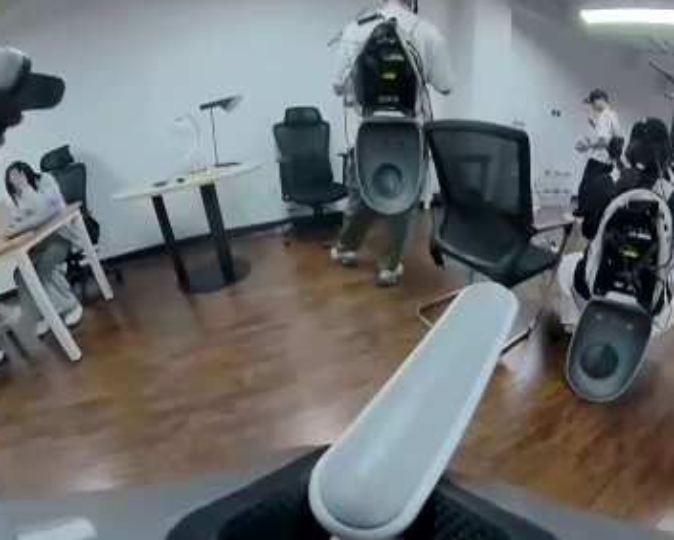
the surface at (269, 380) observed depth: 1170 mm.
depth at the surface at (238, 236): 2812 mm.
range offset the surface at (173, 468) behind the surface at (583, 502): 292 mm.
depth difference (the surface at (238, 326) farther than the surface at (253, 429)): 578 mm.
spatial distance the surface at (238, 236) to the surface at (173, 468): 2261 mm.
